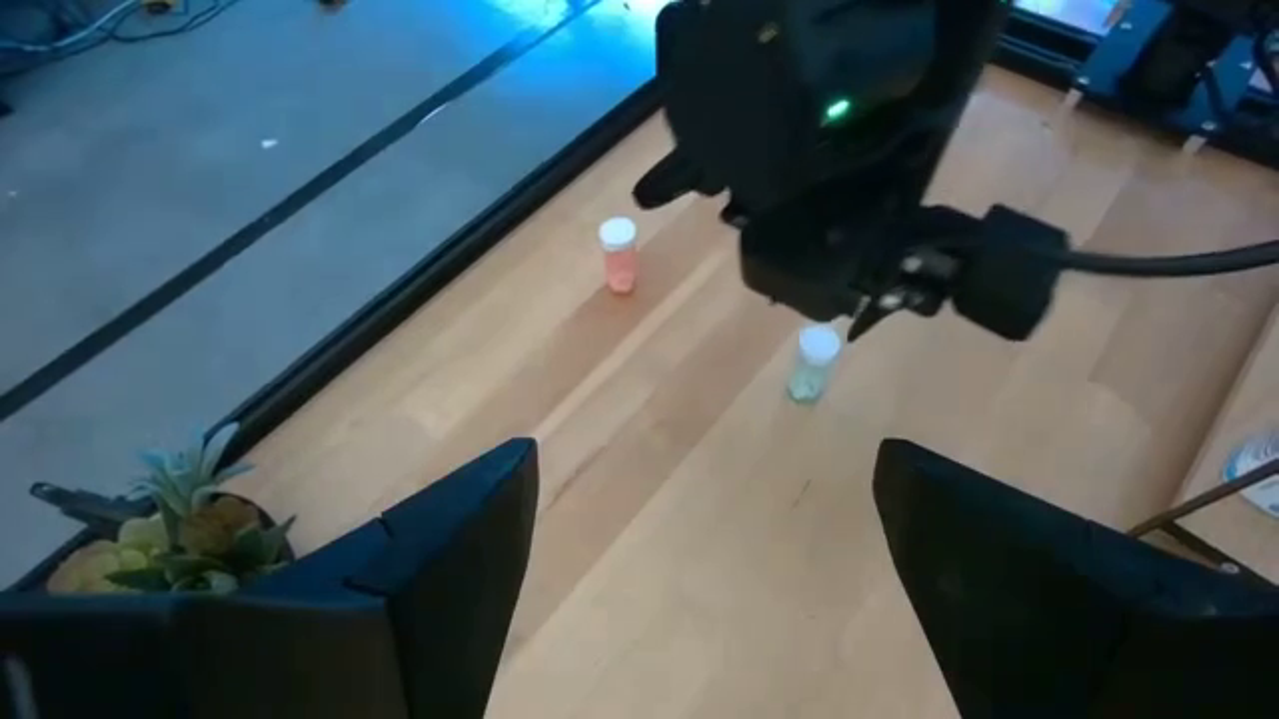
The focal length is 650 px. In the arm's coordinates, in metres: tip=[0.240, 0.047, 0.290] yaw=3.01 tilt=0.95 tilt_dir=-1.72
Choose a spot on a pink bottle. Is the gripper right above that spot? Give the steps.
Pink bottle: at (618, 254)
Where the gripper would land: (653, 708)
Gap right in the picture ≈ -0.024 m
Gap up in the picture ≈ 0.287 m
Picture right, in the arm's axes = (cos(yaw), sin(yaw)) = (cos(3.01), sin(3.01)) = (-0.991, 0.131)
Picture up, in the arm's axes = (-sin(yaw), cos(yaw)) = (-0.131, -0.991)
Move = gap right · picture right + gap up · picture up = -0.024 · (-0.991, 0.131) + 0.287 · (-0.131, -0.991) = (-0.014, -0.288) m
Target = tip + move = (0.240, 0.047) + (-0.014, -0.288) = (0.226, -0.241) m
Length of the move = √((-0.014)² + (-0.288)²) = 0.288 m
Lined up (within 0.02 m)? 0.288 ≥ 0.02, so no
